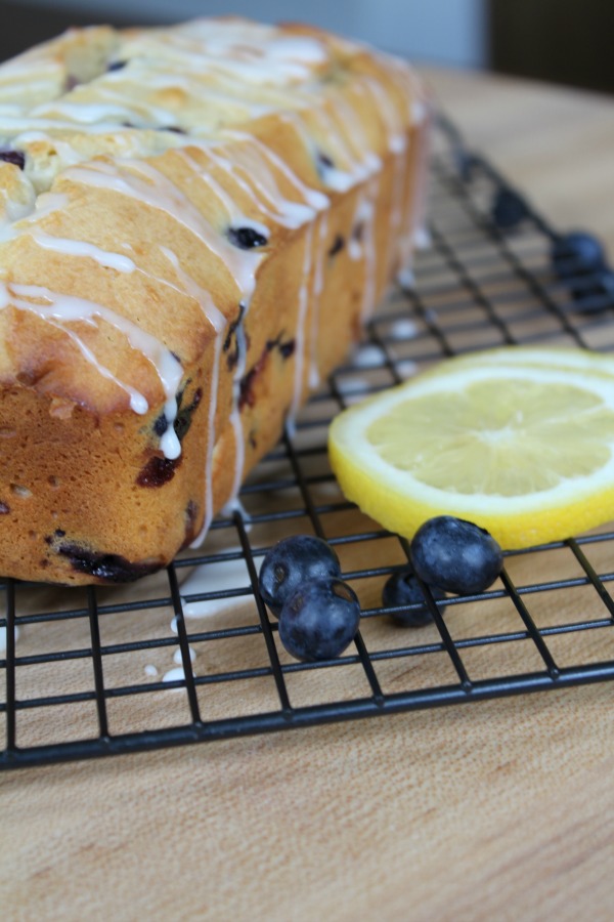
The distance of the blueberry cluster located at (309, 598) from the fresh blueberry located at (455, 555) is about 2.9 centimeters.
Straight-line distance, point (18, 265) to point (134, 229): 2.5 centimeters.
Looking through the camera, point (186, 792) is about 27.1 centimeters away.
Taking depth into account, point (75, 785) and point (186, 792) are 1.9 centimeters apart.
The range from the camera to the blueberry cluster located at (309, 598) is 27.9 centimeters.
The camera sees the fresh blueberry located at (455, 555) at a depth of 29.0 centimeters.
